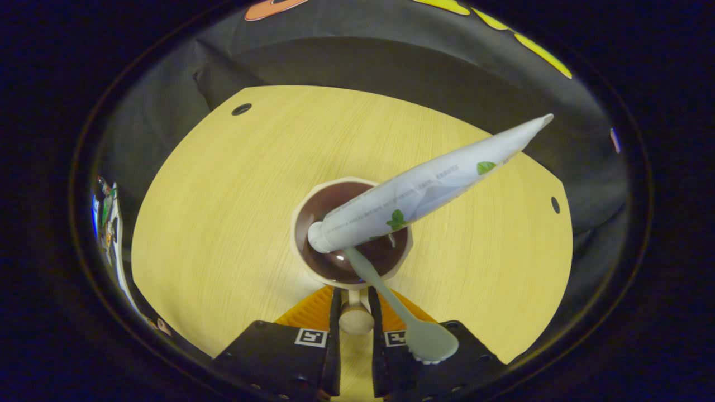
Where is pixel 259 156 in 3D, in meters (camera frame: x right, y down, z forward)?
(-0.151, -0.112, 0.249)

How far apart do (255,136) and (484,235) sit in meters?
0.411

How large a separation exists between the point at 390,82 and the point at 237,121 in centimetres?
34.4

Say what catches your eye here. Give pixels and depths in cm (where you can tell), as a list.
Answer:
- white toothpaste tube (424,187)
- wooden desktop (223,195): 22.1 cm
- cream cup (298,234)
- pale green toothbrush (385,291)

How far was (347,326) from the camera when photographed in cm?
9.3

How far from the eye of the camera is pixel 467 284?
0.178 m

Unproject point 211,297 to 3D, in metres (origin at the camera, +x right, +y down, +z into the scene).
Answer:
(-0.190, 0.120, 0.164)

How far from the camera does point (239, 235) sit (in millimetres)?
199

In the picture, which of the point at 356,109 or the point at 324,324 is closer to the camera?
the point at 324,324

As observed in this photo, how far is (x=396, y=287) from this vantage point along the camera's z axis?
0.181m

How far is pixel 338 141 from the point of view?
0.259 metres

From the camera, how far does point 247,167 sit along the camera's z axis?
0.789 feet

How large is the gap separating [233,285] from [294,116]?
336mm

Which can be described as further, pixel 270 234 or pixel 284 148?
pixel 284 148

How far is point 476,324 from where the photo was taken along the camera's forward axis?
15.6cm

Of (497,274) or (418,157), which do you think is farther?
(418,157)

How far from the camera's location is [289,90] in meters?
0.342

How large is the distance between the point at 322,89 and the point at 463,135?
338 millimetres
